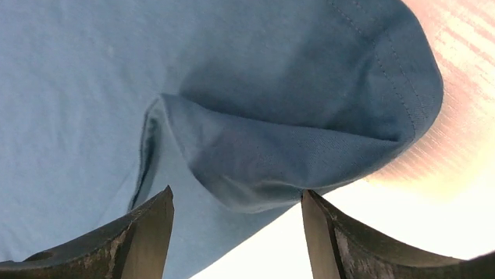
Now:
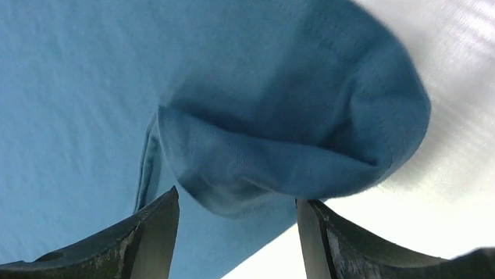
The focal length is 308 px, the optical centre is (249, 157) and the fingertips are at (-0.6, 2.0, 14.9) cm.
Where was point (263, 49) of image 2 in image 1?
[282, 23]
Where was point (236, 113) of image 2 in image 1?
[246, 90]
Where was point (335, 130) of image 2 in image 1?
[350, 111]
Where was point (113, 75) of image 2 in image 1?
[117, 43]
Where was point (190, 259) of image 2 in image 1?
[179, 245]
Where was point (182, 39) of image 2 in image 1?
[197, 9]
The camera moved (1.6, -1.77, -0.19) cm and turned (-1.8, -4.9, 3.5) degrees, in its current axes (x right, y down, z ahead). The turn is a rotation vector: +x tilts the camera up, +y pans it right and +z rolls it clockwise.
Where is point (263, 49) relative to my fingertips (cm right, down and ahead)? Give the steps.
Match in image 1: (282, 23)
Lens distortion: small
With the camera's turn undone = (282, 23) rotated by (1.8, 4.9, -3.5) degrees = (301, 7)
Parallax in y = 7 - 49 = -42 px
Pixels from centre = 7 - 157 = -150 px
Depth = (focal length * move down - pixels from centre * move ahead) / parallax = (308 * (-1.77) - (-150) * (-0.19)) / (-42) = (-545.16 - 28.5) / (-42) = -573.66 / (-42) = 13.7 cm
Right of the camera = (x - centre x) * depth / focal length = (263 - 249) * 13.7 / 308 = 0.6 cm
Down from the camera = (y - centre y) * depth / focal length = (49 - 157) * 13.7 / 308 = -4.8 cm
Offset = (right, down, depth) - fingertips = (0.6, -4.8, 13.7) - (-0.6, 2.0, 14.9) = (1.2, -6.8, -1.2) cm
Between the fingers? no
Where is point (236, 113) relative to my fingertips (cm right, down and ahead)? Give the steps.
Match in image 1: (246, 90)
Lens distortion: small
With the camera's turn undone = (246, 90) rotated by (1.8, 4.9, -3.5) degrees = (268, 79)
Parallax in y = 79 - 113 = -34 px
Pixels from centre = 79 - 157 = -78 px
Depth = (focal length * move down - pixels from centre * move ahead) / parallax = (308 * (-1.77) - (-78) * (-0.19)) / (-34) = (-545.16 - 14.82) / (-34) = -559.98 / (-34) = 16.5 cm
Right of the camera = (x - centre x) * depth / focal length = (236 - 249) * 16.5 / 308 = -0.7 cm
Down from the camera = (y - centre y) * depth / focal length = (113 - 157) * 16.5 / 308 = -2.4 cm
Offset = (right, down, depth) - fingertips = (-0.7, -2.4, 16.5) - (-0.6, 2.0, 14.9) = (-0.1, -4.4, 1.6) cm
Between the fingers? no
